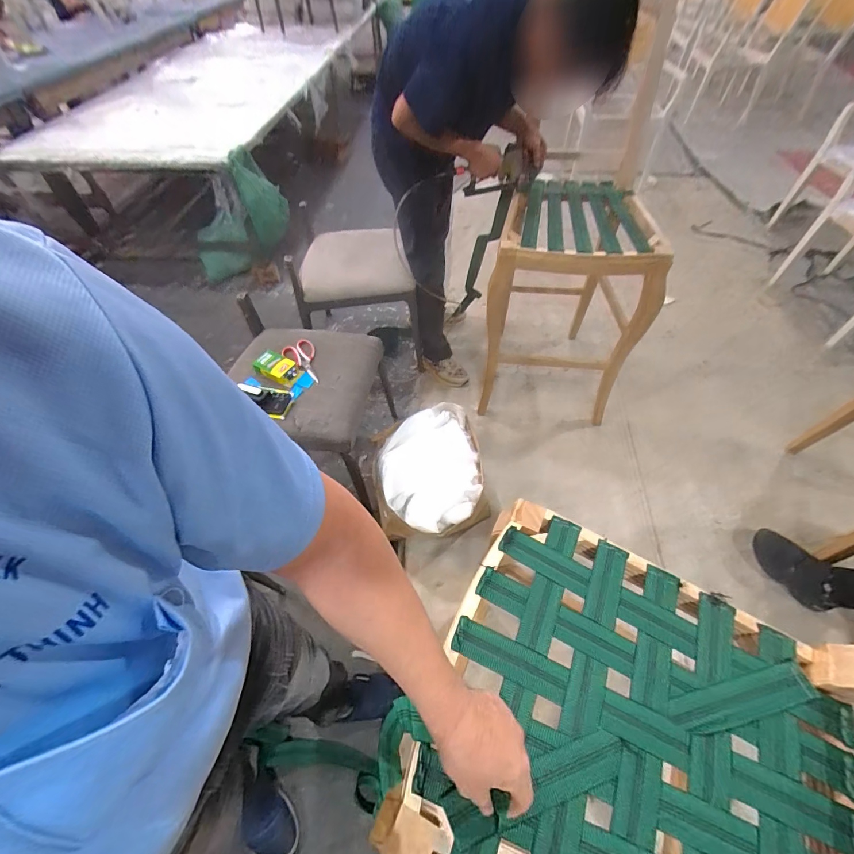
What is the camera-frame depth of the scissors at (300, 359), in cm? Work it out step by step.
Opposite edges: (281, 350), (318, 382)
Real size across the line of sight ≈ 15.6 cm
Size in the image = √((318 - 281)² + (382 - 350)²) = 49 px
Focal length ≈ 400 px
Distance from the camera = focal length · real size / size in the image = 400 · 15.6 / 49 = 127.3 cm
